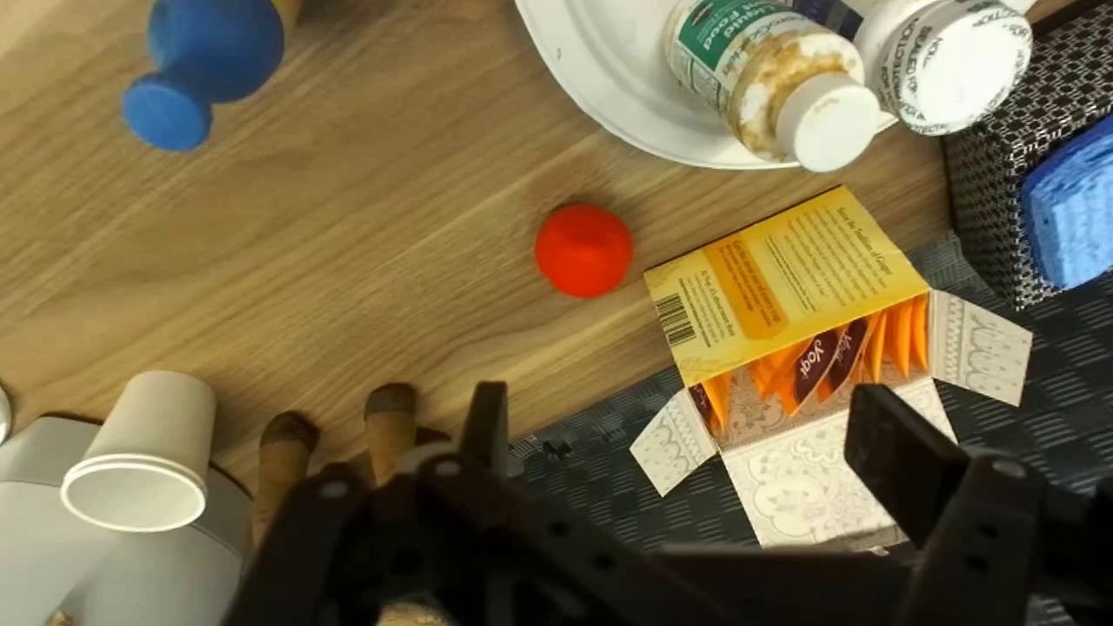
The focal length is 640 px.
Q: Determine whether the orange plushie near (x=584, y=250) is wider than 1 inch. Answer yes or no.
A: Yes
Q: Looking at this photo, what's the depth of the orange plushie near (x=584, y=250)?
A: 276 millimeters
